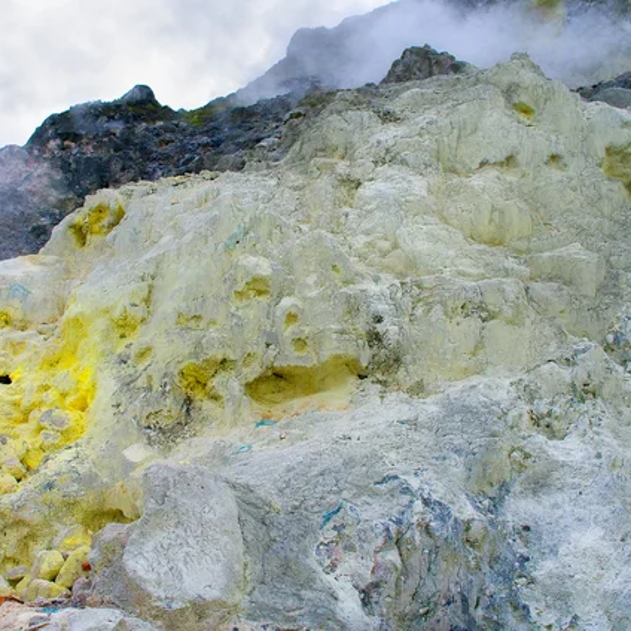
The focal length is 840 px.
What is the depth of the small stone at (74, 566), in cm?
629.7
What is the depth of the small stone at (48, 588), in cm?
606.2
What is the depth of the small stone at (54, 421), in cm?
818.0
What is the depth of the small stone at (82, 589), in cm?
558.2
